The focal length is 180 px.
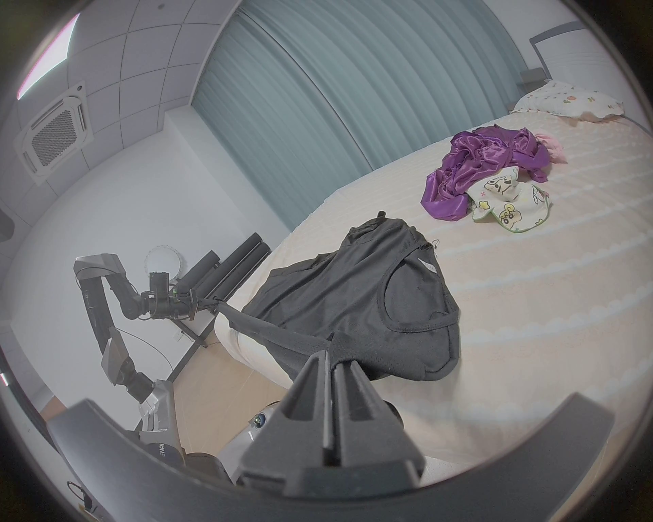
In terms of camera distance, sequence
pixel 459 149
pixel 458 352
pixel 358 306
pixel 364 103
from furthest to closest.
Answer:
1. pixel 364 103
2. pixel 459 149
3. pixel 358 306
4. pixel 458 352

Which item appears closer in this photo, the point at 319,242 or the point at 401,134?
the point at 319,242

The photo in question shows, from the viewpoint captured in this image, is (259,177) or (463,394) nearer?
(463,394)

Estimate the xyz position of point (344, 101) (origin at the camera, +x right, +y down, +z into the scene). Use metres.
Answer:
(0.166, -1.425, 1.237)

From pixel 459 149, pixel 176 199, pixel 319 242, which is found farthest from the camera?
pixel 176 199

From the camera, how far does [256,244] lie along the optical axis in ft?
7.935

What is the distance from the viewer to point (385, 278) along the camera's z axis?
293 millimetres

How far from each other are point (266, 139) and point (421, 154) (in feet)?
5.978

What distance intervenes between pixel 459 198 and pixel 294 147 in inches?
78.83

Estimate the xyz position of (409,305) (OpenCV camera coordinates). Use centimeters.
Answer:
(11.4, 6.0, 22.4)

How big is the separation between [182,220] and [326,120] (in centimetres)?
210.1

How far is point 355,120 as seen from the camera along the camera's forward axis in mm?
1323

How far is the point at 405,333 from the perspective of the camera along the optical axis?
19.0 centimetres

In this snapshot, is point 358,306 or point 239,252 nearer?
point 358,306

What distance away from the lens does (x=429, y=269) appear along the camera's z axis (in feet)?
0.770

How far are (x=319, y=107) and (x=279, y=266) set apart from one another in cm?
162.4

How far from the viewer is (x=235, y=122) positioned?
178.8 centimetres

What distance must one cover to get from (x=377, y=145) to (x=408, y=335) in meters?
1.702

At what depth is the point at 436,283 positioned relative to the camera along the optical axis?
21.7 cm

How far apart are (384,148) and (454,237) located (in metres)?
1.516

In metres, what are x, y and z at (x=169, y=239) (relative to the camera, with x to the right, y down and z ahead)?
(-2.001, -0.283, 1.781)

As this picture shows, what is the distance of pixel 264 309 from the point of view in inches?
18.54

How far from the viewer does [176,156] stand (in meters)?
1.744
